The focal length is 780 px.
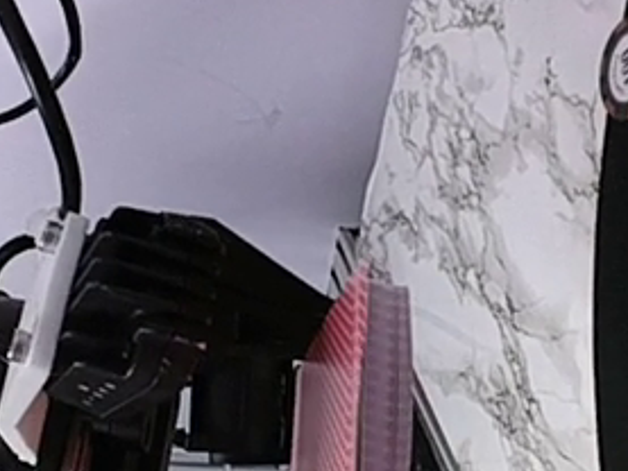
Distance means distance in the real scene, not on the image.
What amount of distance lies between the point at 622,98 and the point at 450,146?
0.717 ft

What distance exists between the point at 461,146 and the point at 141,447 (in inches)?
12.37

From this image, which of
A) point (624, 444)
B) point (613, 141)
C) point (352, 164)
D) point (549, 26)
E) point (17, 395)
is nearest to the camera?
point (17, 395)

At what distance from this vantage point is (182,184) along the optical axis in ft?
2.346

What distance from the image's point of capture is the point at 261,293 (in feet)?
0.766

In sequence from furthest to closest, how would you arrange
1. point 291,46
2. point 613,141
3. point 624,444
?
point 291,46
point 613,141
point 624,444

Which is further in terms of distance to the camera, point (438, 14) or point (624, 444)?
point (438, 14)

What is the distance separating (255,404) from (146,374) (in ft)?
1.186

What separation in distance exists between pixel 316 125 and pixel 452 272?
0.275m

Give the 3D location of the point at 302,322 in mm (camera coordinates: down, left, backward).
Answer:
(27, 4, -243)

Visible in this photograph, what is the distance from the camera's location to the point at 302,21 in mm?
646

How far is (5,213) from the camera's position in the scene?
701mm

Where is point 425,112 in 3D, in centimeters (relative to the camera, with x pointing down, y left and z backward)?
(-8.6, -7.7, -53.7)

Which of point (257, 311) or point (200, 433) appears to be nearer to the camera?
point (257, 311)

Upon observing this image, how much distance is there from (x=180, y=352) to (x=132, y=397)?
0.018 m

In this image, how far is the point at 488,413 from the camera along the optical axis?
0.394 meters

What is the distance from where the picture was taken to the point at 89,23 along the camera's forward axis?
0.623m

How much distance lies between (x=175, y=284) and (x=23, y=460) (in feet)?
0.299

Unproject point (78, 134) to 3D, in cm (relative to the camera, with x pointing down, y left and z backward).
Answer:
(-9.0, 21.0, -67.3)

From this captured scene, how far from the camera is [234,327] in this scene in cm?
24.9

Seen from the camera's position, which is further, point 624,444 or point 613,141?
point 613,141

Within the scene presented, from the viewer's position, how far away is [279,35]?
2.130 ft

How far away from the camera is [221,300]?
236mm
